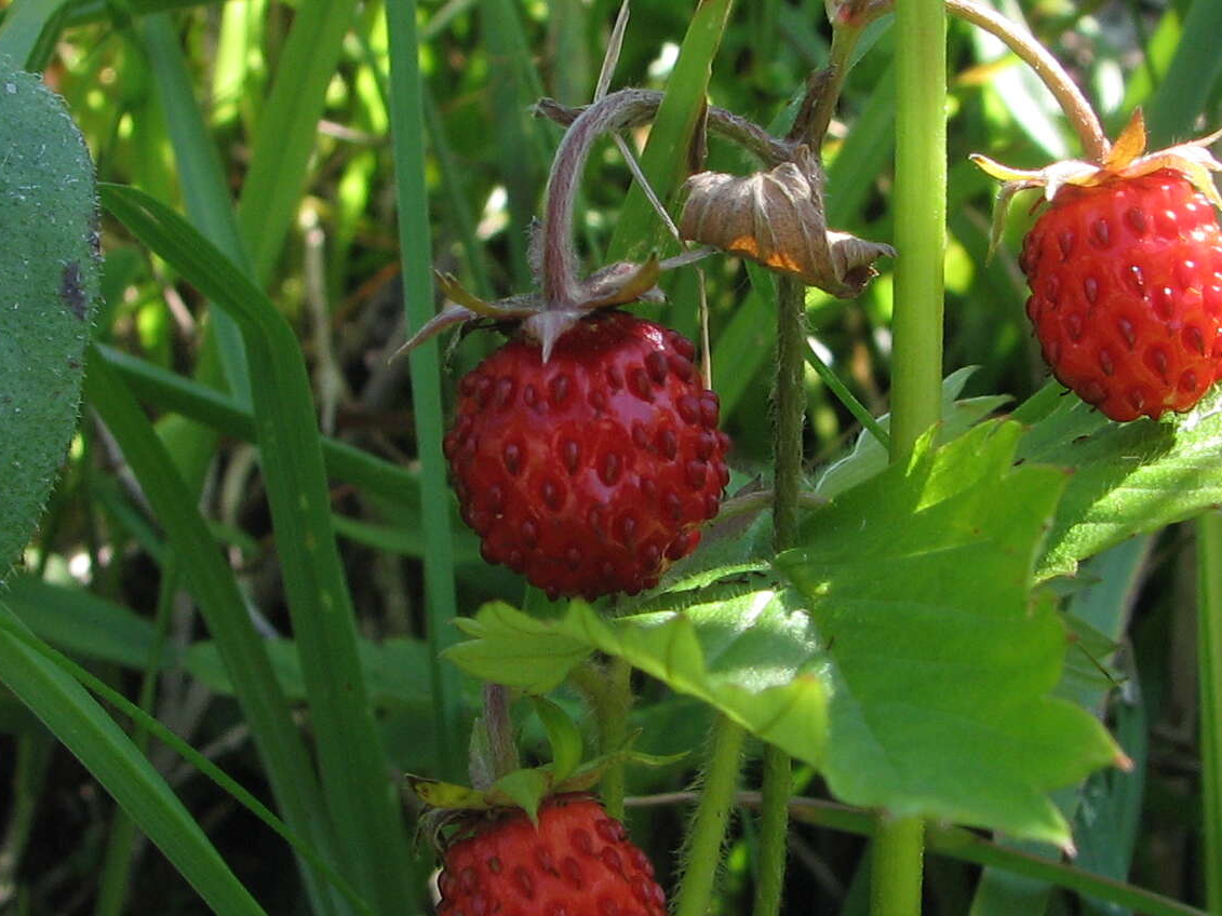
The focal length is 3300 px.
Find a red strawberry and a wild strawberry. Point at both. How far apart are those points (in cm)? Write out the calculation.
Red strawberry: pixel (589, 455), depth ~ 14.8 cm
Wild strawberry: pixel (1130, 272), depth ~ 15.4 cm
Offset across the image ~ 2.7 cm
Depth offset = 15.4 - 14.8 = 0.6 cm
Straight-line distance = sqrt(offset across the image**2 + depth offset**2) = sqrt(2.7**2 + 0.6**2) = 2.8 cm
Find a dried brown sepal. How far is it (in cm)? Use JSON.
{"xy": [778, 224], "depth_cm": 14.7}
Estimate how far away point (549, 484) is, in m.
0.148
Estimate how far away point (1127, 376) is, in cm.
15.4
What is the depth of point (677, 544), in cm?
15.0
